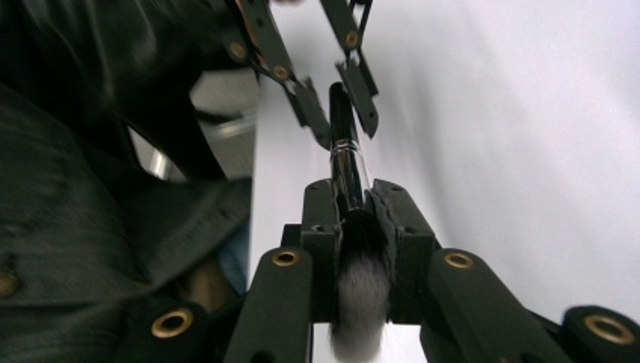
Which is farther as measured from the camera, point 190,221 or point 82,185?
point 190,221

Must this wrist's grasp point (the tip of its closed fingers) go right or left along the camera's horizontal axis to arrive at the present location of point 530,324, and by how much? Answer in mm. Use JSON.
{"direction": "right", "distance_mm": 24}

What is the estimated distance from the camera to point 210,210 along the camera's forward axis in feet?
1.196

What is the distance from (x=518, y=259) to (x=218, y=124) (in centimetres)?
120.0

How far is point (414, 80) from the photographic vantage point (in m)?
0.276

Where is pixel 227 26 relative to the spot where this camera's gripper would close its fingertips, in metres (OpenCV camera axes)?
(-0.056, -0.085, 0.053)

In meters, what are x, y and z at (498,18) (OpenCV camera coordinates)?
(0.154, -0.139, 0.279)

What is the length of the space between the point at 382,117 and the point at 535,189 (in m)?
0.120

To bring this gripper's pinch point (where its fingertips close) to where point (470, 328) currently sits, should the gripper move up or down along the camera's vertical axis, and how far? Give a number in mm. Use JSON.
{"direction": "down", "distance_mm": 17}

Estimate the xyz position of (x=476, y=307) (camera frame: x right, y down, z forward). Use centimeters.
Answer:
(2.7, 2.2, 5.6)

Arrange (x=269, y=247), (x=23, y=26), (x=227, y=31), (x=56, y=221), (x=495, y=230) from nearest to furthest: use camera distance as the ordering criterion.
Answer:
(x=227, y=31) → (x=495, y=230) → (x=269, y=247) → (x=56, y=221) → (x=23, y=26)

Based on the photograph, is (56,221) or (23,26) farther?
(23,26)

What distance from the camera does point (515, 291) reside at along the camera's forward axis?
17.3cm

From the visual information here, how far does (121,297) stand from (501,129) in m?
0.318

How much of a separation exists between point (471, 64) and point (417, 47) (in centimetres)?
5.3

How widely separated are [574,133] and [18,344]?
1.262 ft

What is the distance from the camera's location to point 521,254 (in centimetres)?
18.1

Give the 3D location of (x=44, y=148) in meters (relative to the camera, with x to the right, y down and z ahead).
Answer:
(-0.242, -0.028, 0.287)

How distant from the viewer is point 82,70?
302 millimetres

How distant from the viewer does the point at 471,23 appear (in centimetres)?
28.7

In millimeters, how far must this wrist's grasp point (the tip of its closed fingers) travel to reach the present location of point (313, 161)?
157

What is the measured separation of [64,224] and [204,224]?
0.392 ft

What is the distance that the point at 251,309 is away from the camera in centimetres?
5.6

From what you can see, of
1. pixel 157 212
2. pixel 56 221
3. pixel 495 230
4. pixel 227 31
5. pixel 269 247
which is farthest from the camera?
pixel 157 212

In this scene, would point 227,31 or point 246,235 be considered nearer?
point 227,31

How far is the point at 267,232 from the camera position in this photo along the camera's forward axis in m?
0.247

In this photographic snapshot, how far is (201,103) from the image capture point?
1.359 metres
